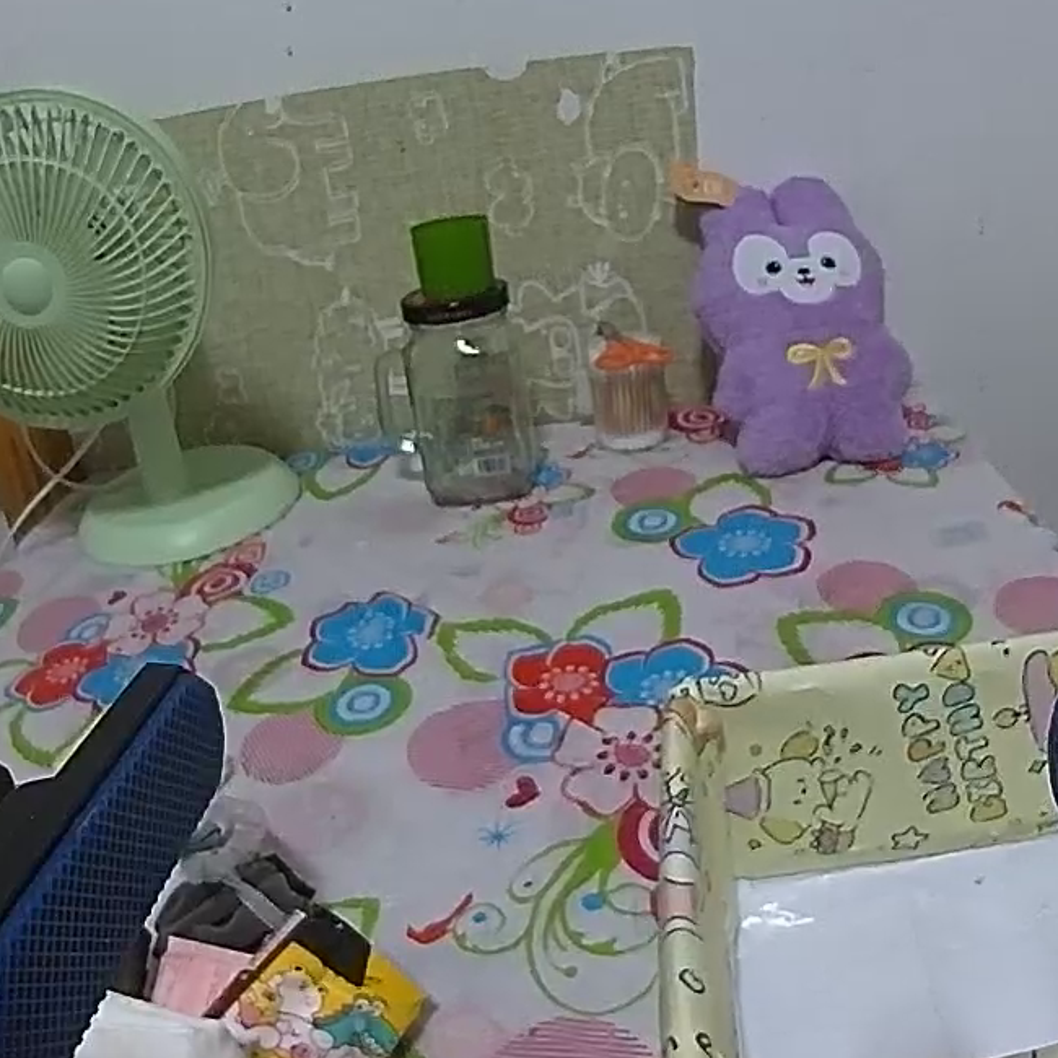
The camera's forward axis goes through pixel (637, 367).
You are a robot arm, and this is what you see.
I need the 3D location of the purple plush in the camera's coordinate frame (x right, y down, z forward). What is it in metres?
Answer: (0.107, -0.073, 0.678)
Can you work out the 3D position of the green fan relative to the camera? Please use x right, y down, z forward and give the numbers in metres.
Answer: (-0.336, -0.087, 0.505)
